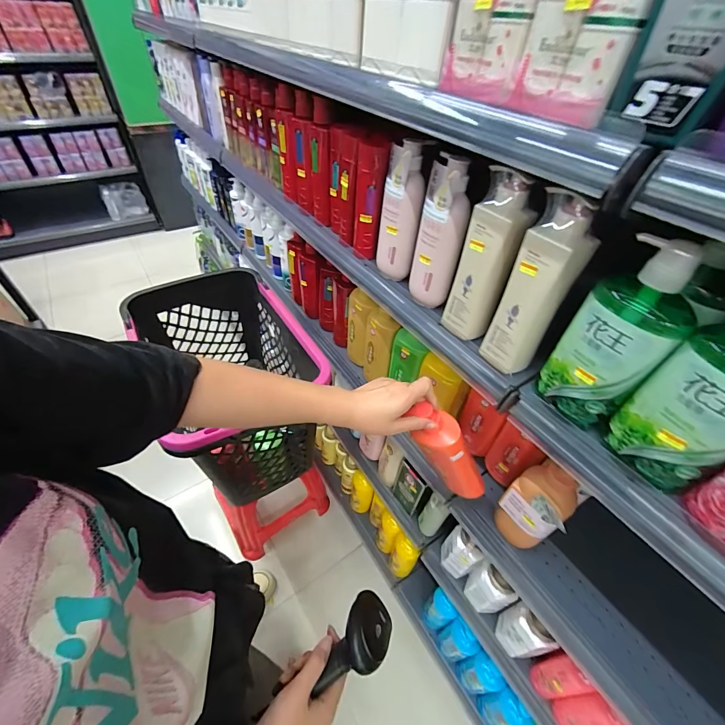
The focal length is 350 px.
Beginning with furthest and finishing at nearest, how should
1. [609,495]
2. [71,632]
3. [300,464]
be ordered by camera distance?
[300,464]
[609,495]
[71,632]

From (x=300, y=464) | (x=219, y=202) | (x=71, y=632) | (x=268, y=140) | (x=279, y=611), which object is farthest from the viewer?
(x=219, y=202)

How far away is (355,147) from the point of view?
59.7cm

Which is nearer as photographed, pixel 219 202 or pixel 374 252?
pixel 374 252

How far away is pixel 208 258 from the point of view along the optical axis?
1.98 m

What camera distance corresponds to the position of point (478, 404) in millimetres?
674

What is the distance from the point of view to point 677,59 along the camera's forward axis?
0.782ft

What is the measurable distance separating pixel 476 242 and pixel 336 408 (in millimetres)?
282

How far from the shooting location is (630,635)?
21.65 inches

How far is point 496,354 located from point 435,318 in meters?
0.12

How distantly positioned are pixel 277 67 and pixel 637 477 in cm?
87.8

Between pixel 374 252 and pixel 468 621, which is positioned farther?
pixel 468 621

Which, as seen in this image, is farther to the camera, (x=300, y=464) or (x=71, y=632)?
(x=300, y=464)

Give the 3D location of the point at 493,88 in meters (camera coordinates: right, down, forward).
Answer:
(0.132, -0.276, 0.348)

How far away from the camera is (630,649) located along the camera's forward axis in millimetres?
537

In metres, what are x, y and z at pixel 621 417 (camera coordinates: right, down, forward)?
(0.287, 0.061, 0.384)

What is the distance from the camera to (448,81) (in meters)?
0.39

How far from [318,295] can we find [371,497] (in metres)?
0.69

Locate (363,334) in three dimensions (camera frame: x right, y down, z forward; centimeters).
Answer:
(0.2, -6.7, 83.8)

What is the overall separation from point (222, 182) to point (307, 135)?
2.669 feet

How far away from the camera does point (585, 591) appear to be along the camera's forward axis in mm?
587

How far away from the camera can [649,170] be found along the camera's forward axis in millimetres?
264

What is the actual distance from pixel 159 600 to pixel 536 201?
1.935ft
